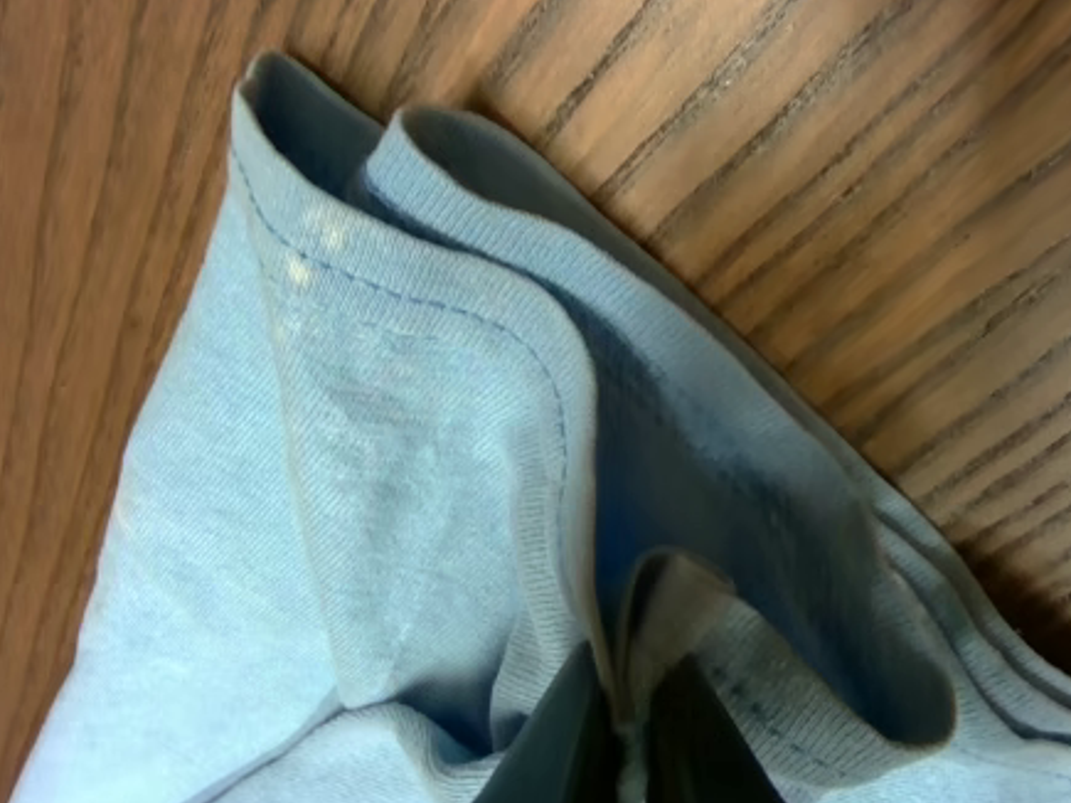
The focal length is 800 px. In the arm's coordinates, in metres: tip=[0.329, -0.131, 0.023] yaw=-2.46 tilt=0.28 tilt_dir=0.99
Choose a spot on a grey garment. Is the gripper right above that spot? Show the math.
Grey garment: pixel (456, 400)
Going straight down, the gripper lands at: (649, 623)
Gap right in the image ~ -0.031 m
Gap up in the image ~ 0.022 m
Image right, in the arm's axes = (cos(yaw), sin(yaw)) = (cos(-2.46), sin(-2.46)) = (-0.777, -0.630)
Image up, in the arm's axes = (-sin(yaw), cos(yaw)) = (0.630, -0.777)
Move = gap right * image right + gap up * image up = -0.031 * (-0.777, -0.630) + 0.022 * (0.630, -0.777) = (0.038, 0.002) m
Goal = tip + move = (0.329, -0.131) + (0.038, 0.002) = (0.367, -0.129) m
Length of the move = sqrt(0.038**2 + 0.002**2) = 0.038 m
Lined up (within 0.02 m)? 0.038 >= 0.02, so no
